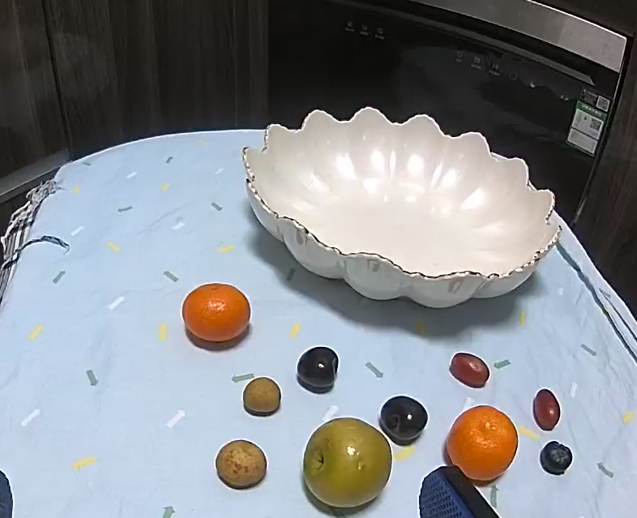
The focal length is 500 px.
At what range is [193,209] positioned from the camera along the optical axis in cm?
47.6

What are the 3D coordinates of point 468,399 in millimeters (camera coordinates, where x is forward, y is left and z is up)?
(328, -108, -93)

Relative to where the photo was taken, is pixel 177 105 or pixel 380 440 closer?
pixel 380 440

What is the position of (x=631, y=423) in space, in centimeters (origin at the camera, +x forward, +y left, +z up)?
(31.5, -24.9, -11.1)

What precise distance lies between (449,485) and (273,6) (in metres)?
0.87

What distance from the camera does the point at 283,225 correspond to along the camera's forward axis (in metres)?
0.36

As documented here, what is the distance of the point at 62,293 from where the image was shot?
361mm

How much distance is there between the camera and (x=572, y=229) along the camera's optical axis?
66.2 centimetres

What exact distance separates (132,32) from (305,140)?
0.38 m

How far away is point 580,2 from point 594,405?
48.3 cm

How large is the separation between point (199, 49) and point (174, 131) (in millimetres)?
155

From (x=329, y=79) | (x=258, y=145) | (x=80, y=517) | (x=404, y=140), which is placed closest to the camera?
(x=80, y=517)

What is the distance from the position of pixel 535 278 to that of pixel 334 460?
0.29 metres

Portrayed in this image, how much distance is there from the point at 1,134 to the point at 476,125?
669 mm

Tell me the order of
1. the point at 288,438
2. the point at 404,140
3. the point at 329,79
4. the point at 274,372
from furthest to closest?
the point at 329,79
the point at 404,140
the point at 274,372
the point at 288,438

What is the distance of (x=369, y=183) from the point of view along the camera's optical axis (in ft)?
1.73

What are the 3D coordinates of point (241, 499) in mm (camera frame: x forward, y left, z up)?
(251, 39, -133)

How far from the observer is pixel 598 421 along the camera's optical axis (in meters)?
0.32

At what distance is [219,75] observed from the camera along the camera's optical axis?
33.55 inches

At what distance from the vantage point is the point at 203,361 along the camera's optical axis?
1.080ft

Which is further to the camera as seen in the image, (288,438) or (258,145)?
(258,145)

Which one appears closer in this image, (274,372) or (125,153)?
(274,372)

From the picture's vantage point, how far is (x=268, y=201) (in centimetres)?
43.9
